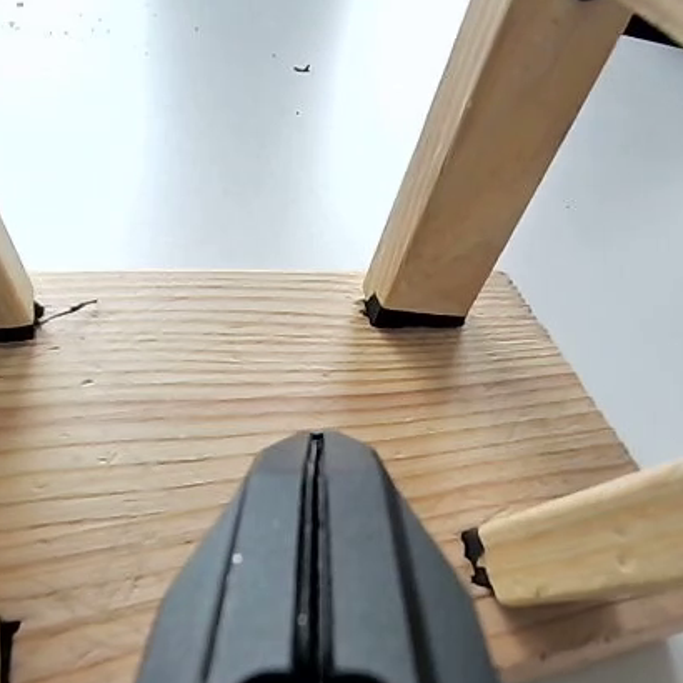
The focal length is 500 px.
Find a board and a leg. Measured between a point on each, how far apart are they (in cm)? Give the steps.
Board: pixel (37, 483), depth: about 11.7 cm
Leg: pixel (533, 44), depth: about 11.7 cm
Offset across the image: about 15.3 cm
Depth offset = 11.7 - 11.7 = 0.0 cm
Distance = sqrt(offset across the image^2 + depth offset^2) = sqrt(15.3^2 + 0.0^2) = 15.3 cm
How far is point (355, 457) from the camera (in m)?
0.084
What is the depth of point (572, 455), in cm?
15.8
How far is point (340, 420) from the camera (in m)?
0.142
